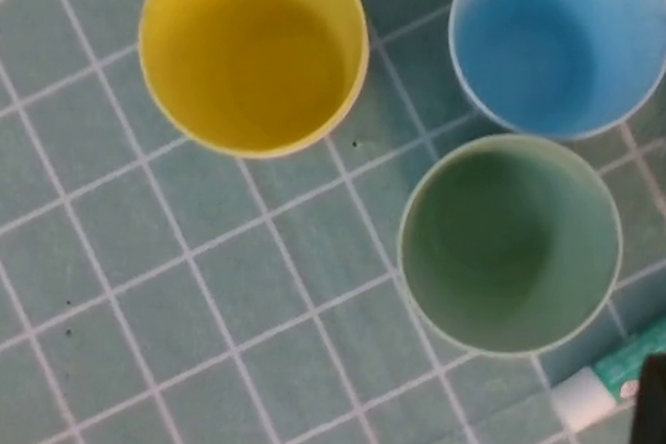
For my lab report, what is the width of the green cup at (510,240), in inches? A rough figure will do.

About 3 inches

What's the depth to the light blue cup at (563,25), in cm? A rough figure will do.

About 37 centimetres

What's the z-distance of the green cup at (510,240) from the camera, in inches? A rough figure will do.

About 15 inches

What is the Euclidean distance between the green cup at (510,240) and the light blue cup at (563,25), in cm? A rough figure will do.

About 9 centimetres

